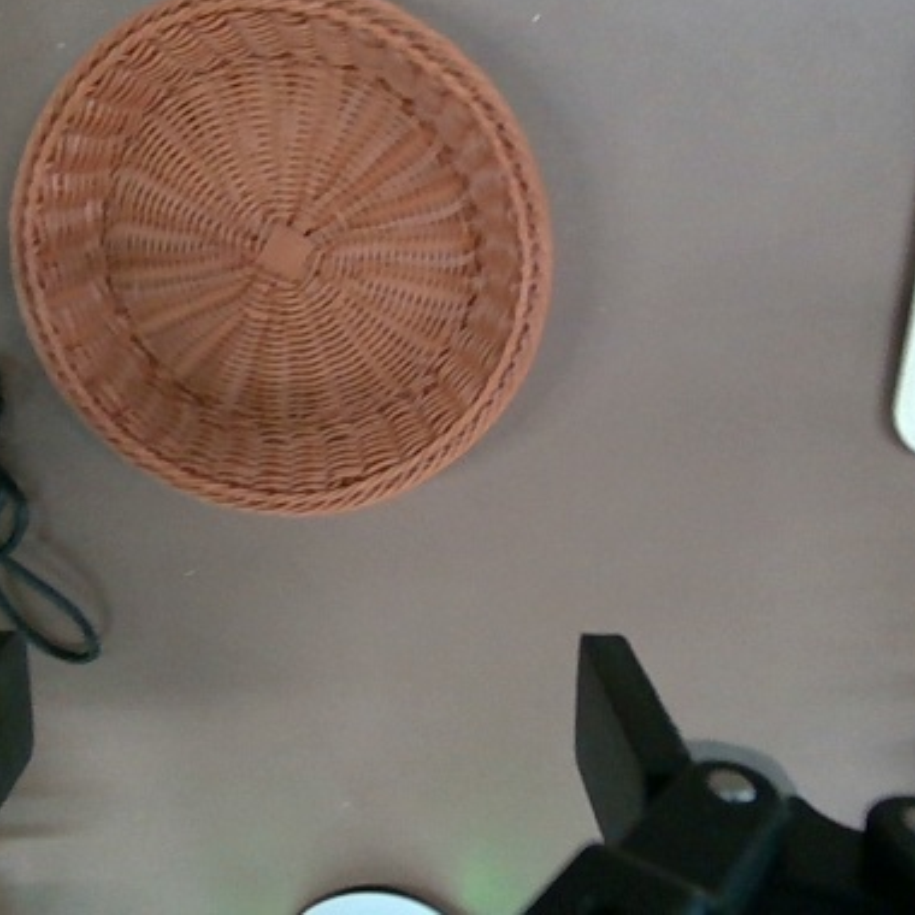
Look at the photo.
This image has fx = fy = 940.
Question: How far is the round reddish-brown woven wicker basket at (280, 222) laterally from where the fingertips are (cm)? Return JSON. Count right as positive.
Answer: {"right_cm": -4.2}

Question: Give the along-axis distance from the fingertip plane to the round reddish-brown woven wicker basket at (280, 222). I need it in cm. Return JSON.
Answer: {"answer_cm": 38.7}

